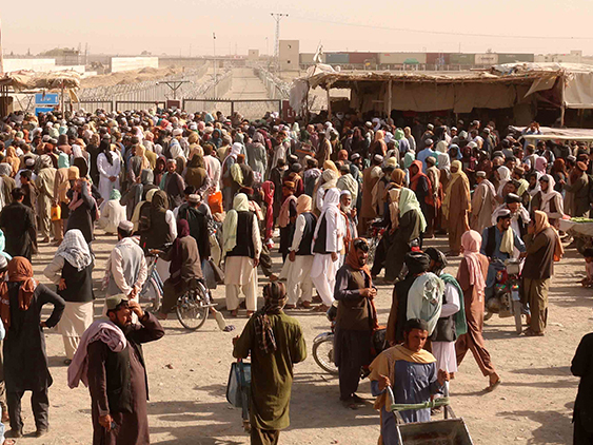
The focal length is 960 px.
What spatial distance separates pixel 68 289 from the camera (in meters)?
8.79

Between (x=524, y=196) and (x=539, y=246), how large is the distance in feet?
12.9

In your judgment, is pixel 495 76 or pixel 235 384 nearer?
pixel 235 384

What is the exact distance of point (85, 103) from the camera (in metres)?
38.2

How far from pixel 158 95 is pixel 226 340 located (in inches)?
1579

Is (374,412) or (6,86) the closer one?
(374,412)

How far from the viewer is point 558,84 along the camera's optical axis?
82.5ft

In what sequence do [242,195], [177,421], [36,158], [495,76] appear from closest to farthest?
[177,421]
[242,195]
[36,158]
[495,76]

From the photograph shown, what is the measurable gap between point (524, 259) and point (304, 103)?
1788 cm

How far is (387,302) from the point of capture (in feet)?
39.8

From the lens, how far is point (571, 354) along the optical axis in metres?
10.2

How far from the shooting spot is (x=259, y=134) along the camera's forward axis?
2096cm

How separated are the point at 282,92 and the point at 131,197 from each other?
1012 inches

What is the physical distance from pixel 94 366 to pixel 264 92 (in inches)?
2117

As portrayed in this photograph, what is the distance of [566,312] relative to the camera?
39.8 ft

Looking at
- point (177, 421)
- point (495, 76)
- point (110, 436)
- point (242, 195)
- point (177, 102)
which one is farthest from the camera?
point (177, 102)

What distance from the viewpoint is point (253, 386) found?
671 cm

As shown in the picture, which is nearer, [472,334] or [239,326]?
[472,334]

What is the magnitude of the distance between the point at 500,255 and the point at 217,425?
16.0 feet

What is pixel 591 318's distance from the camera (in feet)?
38.7

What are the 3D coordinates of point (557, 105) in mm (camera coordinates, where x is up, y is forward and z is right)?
(3013, 25637, 6681)

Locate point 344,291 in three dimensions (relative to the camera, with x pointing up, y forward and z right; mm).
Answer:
(-590, 8349, 407)

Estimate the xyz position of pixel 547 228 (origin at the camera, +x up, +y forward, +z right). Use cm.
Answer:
(-6, 1062, 265)
